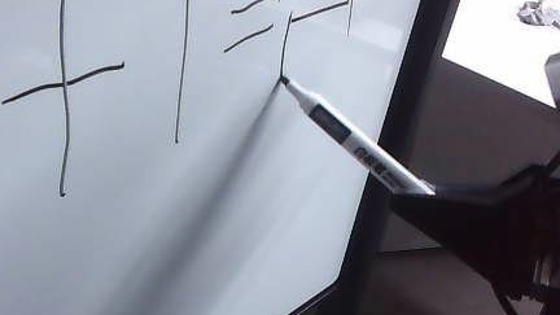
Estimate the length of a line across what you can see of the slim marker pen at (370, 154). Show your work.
Physical size ≈ 11.0 cm
Edge pixels: (286, 88), (421, 195)
Size in the image = √((421 − 286)² + (195 − 88)²) = 172 px
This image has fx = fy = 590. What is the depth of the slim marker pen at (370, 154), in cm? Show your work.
Distance = focal length × physical size ÷ size in the image = 590 × 11.0 ÷ 172 = 37.7 cm
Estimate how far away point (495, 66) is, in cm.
96.7
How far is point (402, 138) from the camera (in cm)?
53.6
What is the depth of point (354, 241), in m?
0.608
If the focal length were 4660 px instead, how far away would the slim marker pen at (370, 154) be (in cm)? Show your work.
Distance = focal length × physical size ÷ size in the image = 4660 × 11.0 ÷ 172 = 298.0 cm
